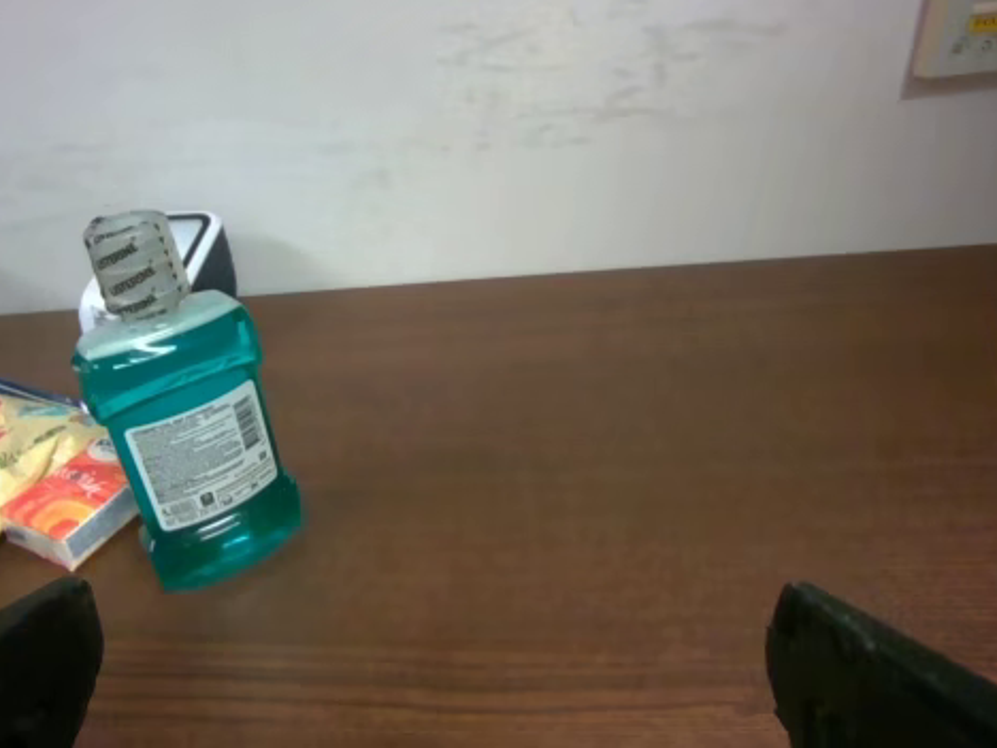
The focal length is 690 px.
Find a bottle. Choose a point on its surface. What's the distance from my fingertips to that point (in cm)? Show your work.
Where the fingertips would meet: at (429, 616), depth ≈ 9.5 cm
Bottle: at (165, 363), depth ≈ 27.9 cm
Forward = object depth − fingertip depth = 27.9 − 9.5 = 18.4 cm
Right of the fingertips ≈ -10.7 cm
Down from the fingertips ≈ -3.4 cm
Total distance = √(forward² + right² + down²) = √(18.4² + (-10.7)² + (-3.4)²) = 21.6 cm
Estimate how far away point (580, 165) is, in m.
0.576
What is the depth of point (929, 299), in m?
0.513
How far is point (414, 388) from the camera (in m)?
0.477
